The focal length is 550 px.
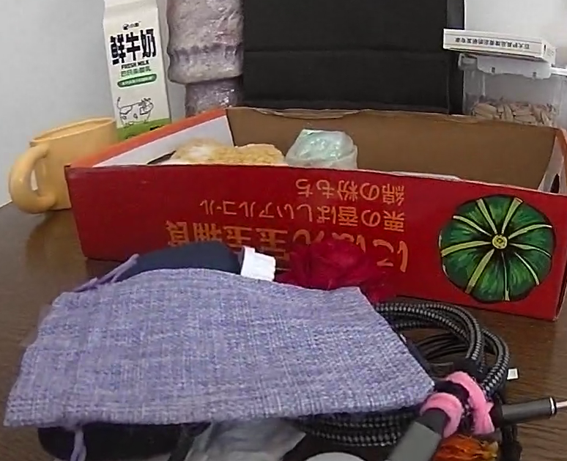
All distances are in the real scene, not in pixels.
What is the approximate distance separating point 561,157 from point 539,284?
15.4 cm

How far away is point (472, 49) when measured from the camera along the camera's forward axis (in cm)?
48.9

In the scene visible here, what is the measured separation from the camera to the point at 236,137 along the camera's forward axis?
0.561 meters

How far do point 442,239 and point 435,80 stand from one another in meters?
0.358

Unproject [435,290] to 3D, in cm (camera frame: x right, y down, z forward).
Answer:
(8.2, 3.1, 28.5)

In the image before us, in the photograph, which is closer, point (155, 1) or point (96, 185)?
point (96, 185)

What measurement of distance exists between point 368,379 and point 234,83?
59.6 cm

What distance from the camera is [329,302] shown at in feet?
0.766

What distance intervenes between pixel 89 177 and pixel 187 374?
225mm

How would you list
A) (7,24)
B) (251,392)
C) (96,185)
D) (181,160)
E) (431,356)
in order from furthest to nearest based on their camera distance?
(7,24), (181,160), (96,185), (431,356), (251,392)

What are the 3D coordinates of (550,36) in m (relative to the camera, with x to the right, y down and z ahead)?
(0.317, -0.262, 0.598)

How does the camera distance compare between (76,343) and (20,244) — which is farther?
(20,244)

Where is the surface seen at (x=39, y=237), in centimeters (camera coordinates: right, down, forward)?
(-22.2, -0.4, 46.3)

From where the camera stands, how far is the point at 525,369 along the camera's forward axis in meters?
0.226

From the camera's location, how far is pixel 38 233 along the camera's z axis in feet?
1.557

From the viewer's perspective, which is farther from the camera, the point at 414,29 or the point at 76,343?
the point at 414,29

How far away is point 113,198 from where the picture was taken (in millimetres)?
355

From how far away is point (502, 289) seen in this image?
26.7 centimetres

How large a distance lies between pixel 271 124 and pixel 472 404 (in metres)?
0.416

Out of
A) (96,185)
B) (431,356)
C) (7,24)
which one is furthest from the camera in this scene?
(7,24)

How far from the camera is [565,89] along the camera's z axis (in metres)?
0.523

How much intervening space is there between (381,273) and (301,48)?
0.446 meters

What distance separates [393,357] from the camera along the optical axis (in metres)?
0.184
